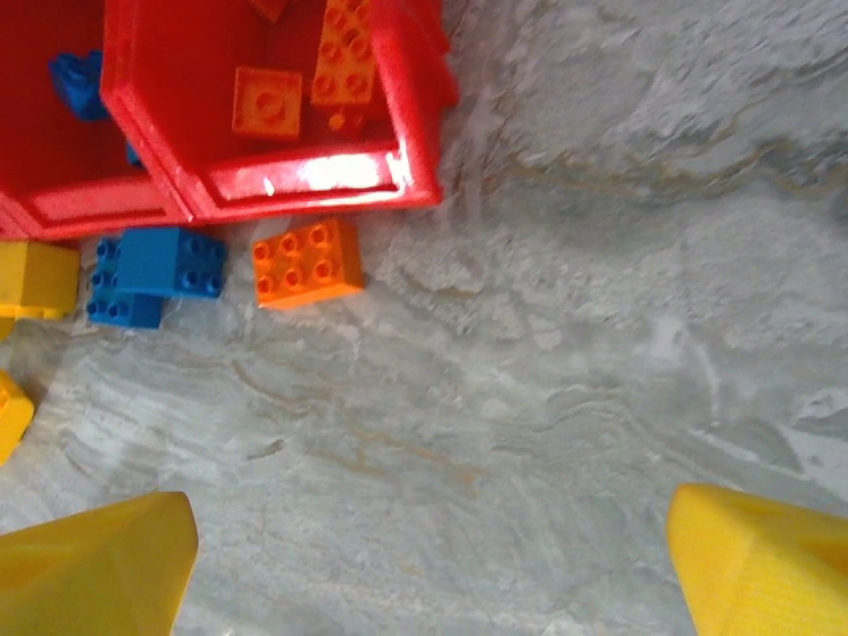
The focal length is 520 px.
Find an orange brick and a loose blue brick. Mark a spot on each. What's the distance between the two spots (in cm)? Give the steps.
Orange brick: pixel (308, 261), depth ≈ 23.6 cm
Loose blue brick: pixel (153, 276), depth ≈ 25.2 cm
Gap in the image plane ≈ 8.0 cm
Depth gap = 25.2 - 23.6 = 1.6 cm
Distance = √(gap in the image plane² + depth gap²) = √(8.0² + 1.6²) = 8.2 cm
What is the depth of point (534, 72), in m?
0.226
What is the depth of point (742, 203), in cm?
19.3
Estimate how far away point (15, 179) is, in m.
0.270
